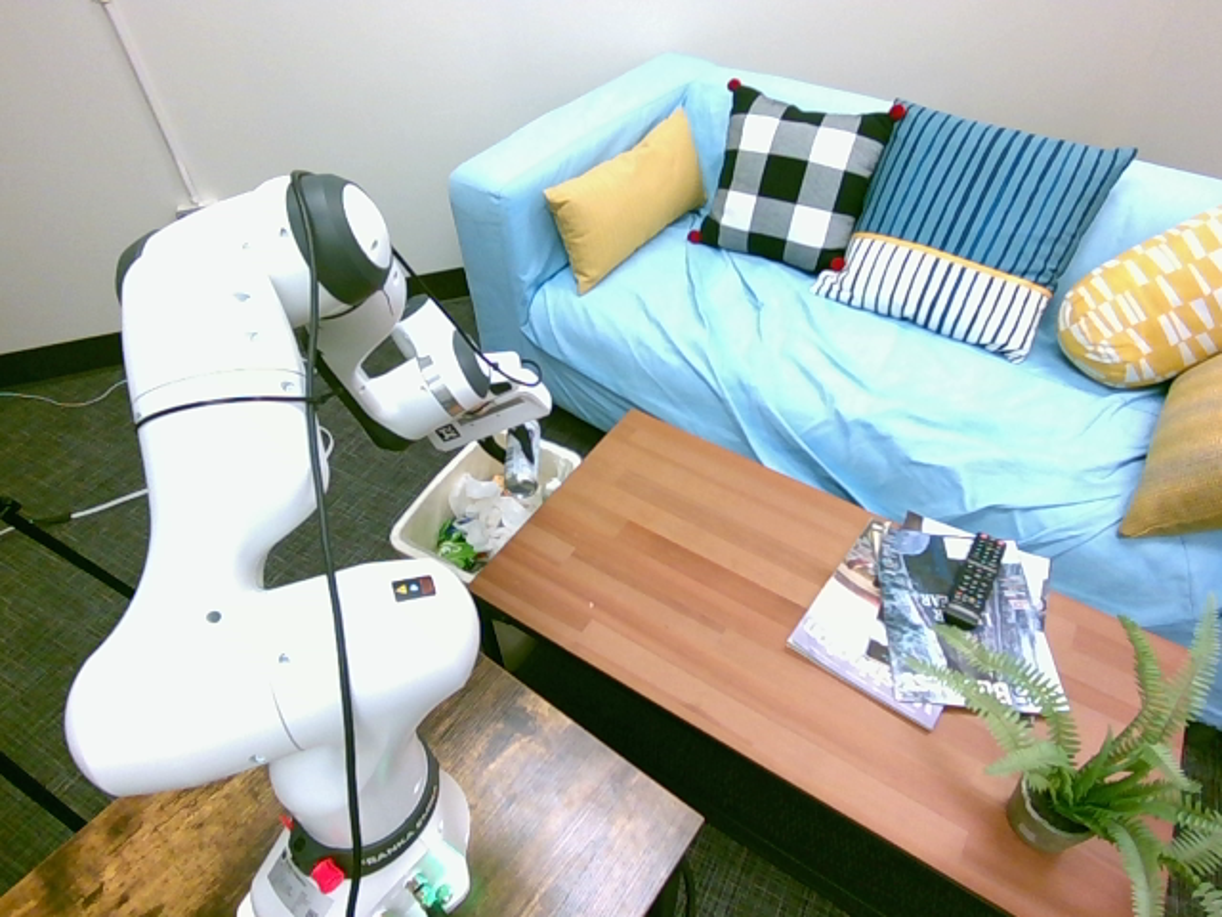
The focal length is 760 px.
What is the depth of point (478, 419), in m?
1.17
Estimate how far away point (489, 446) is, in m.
1.22
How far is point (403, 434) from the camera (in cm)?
97.1
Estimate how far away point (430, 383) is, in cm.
96.5
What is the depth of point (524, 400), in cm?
114.7
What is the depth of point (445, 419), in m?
0.98
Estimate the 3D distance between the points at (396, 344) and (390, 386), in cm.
7.5
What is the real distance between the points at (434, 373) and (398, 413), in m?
0.07
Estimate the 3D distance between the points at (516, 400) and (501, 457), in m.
0.13
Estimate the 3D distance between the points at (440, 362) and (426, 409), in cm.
6.5
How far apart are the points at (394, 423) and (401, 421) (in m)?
0.02
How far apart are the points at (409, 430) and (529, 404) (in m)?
0.24
